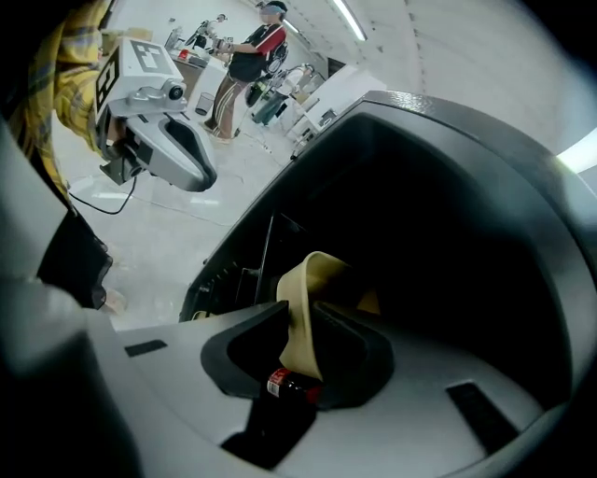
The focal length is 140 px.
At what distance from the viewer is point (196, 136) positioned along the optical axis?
12.0cm

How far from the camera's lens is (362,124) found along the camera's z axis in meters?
0.098

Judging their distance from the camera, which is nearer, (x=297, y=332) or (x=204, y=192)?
(x=297, y=332)

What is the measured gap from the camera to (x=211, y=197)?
1016mm

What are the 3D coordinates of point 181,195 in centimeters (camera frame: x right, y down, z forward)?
(-86.1, -30.0, 83.0)

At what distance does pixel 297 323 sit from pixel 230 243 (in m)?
0.219

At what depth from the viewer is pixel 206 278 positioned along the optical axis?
450 millimetres

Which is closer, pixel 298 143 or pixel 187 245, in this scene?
pixel 187 245

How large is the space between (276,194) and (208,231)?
37.49 inches

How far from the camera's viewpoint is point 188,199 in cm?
86.5

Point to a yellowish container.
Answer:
[307,300]

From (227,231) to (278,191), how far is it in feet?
3.254

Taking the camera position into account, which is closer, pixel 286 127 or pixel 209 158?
pixel 209 158

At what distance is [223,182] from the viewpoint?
1169mm

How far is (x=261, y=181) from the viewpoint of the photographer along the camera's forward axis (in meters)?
1.584

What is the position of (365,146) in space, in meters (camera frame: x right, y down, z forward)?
(0.061, -0.085, 0.111)

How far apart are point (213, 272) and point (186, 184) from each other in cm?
36.0

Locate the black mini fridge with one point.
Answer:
[449, 186]

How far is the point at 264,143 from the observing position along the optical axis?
6.896 ft

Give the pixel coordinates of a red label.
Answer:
(279, 376)
